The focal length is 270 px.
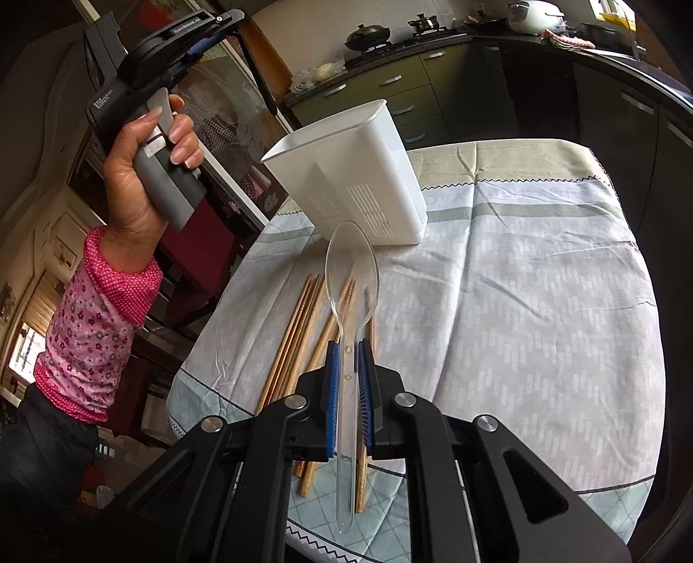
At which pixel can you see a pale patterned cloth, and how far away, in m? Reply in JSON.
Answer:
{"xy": [519, 282], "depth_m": 0.211}

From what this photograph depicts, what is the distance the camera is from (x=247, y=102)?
1043 millimetres

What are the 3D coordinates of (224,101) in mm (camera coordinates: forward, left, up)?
(879, 526, 808)

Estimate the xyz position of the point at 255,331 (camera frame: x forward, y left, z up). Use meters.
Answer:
(0.350, 0.122, -0.063)

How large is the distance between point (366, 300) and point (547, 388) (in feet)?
0.532

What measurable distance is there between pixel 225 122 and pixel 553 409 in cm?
124.8

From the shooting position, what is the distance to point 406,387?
213 millimetres

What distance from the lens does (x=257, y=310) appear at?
37.3cm

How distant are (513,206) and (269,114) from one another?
142.8 centimetres

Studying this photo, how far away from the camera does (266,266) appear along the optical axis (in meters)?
0.430

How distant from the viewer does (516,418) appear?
15.2 cm

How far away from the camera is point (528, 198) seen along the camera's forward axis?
0.253 metres

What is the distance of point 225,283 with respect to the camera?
3.941 feet

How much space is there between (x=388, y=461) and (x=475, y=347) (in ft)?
0.390

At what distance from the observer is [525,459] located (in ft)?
0.157

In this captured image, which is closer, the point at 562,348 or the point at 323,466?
the point at 562,348

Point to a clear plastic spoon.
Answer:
[351,277]

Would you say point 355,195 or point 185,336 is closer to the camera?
point 355,195

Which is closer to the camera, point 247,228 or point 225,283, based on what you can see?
point 225,283

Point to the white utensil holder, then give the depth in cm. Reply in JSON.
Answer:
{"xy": [359, 173], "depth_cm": 23.4}
